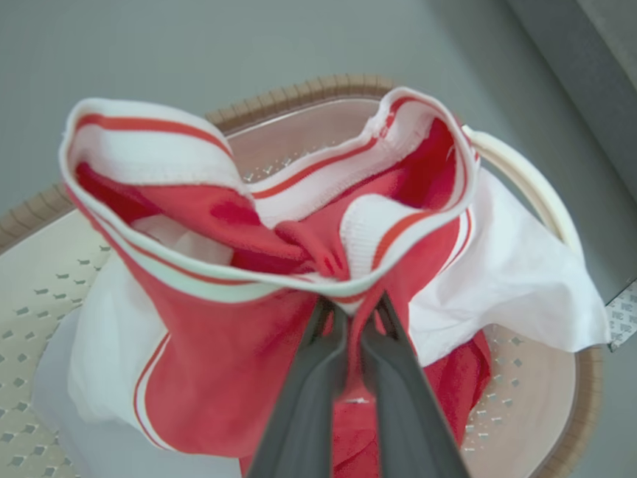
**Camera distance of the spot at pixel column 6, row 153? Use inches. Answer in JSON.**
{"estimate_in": 12.6}

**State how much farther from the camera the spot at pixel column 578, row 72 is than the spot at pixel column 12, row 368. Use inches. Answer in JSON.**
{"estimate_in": 5.2}

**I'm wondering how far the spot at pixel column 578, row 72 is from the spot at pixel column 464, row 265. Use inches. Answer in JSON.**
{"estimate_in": 11.3}

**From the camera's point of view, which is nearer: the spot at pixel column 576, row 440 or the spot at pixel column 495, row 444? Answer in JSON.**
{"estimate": "spot at pixel column 576, row 440"}

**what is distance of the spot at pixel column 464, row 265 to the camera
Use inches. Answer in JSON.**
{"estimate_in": 6.8}

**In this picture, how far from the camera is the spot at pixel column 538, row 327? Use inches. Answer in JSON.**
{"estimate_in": 6.8}

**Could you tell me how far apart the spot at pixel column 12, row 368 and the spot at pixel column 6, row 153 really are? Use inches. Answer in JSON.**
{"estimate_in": 8.5}

